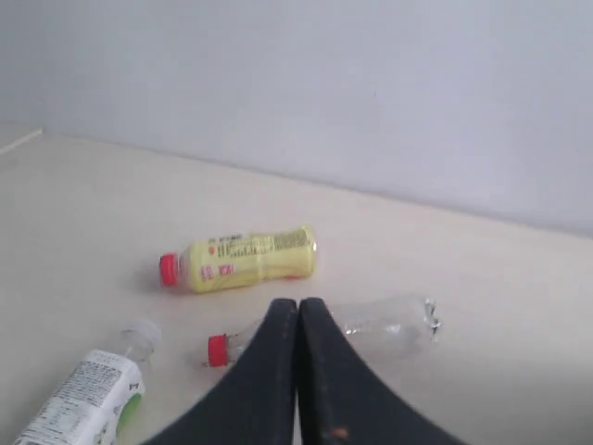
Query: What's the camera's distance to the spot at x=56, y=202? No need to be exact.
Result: 78 cm.
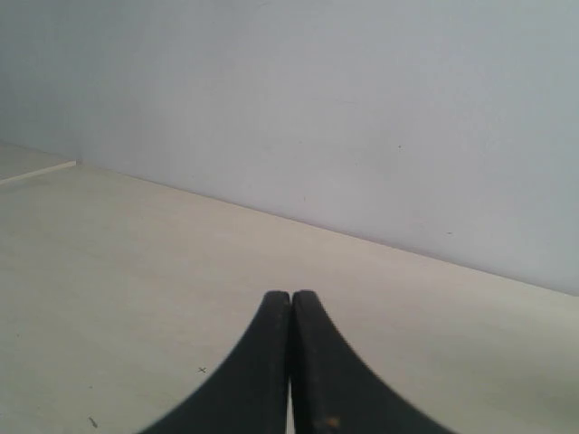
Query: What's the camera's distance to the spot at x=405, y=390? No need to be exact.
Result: 42 cm.
